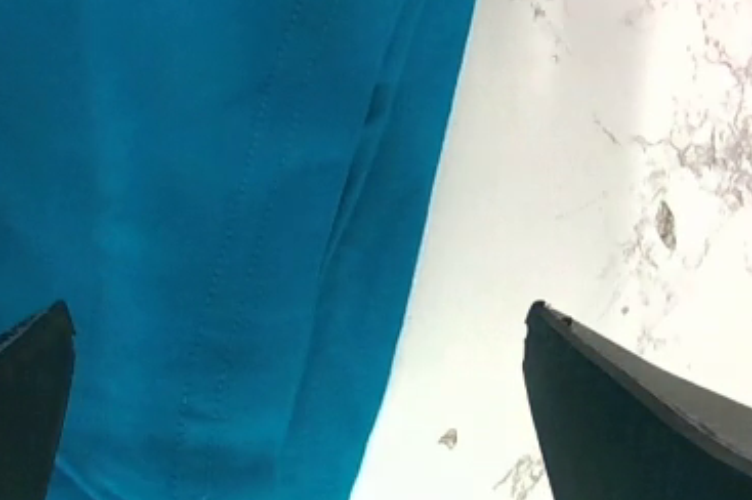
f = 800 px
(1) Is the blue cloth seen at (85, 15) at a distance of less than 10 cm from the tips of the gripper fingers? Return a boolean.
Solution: True
